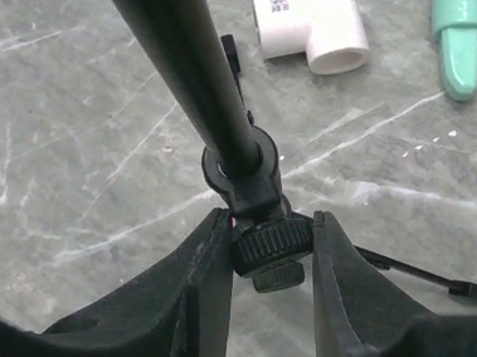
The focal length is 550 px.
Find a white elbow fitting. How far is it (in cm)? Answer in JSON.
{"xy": [308, 20], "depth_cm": 28.6}
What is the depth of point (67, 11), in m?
0.325
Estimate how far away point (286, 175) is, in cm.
29.6
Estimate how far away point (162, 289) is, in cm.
9.0
